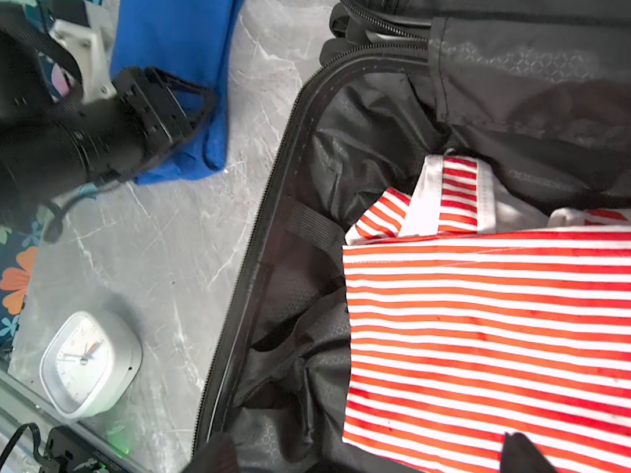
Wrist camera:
When the white clock is spotted before the luggage during a straight side-to-side glance across the photo, toward which side, left or right, is the glance moving?
=> right
If the centre marker had to be moved to sit on the white clock, should the marker go left or right?
=> left
Which half, bottom or top, does the red-and-white striped cloth near (x=550, y=334) occupy after the frame is given a three-quarter turn anticlockwise?
=> bottom
Which direction should the luggage be pushed, away from the camera or toward the camera, so it ends up the same distance from the lens as the white clock?
=> away from the camera
If a grayscale depth render shows close things white and distant things black, which would be whiter, the white clock or the luggage?
=> the luggage
Relative to the luggage, is a rightward gripper move in the camera view a move toward or away from it?
=> toward
